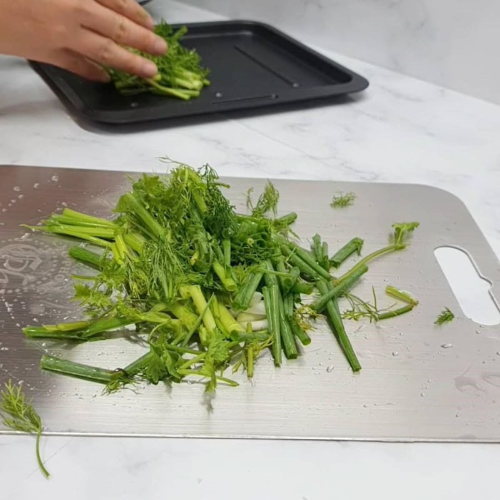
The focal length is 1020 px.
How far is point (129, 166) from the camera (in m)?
0.882
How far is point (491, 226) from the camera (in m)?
0.849
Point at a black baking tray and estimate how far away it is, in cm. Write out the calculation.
Position in the image: (231, 78)
Edge pixels: (59, 95), (364, 78)
Size in pixels = √((364 - 59)² + (95 - 78)²) = 305 px
Real size ≈ 30.6 cm
Distance from the camera = focal length × real size / size in pixels = 1020 × 30.6 / 305 = 102.3 cm
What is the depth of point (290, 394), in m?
0.669
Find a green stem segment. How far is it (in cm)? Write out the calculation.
Position in the image: (339, 327)
Edge pixels: (320, 280), (356, 370)
Size in pixels = √((356 - 320)² + (370 - 280)²) = 97 px
Real size ≈ 6.7 cm
Distance from the camera = focal length × real size / size in pixels = 1020 × 6.7 / 97 = 70.5 cm
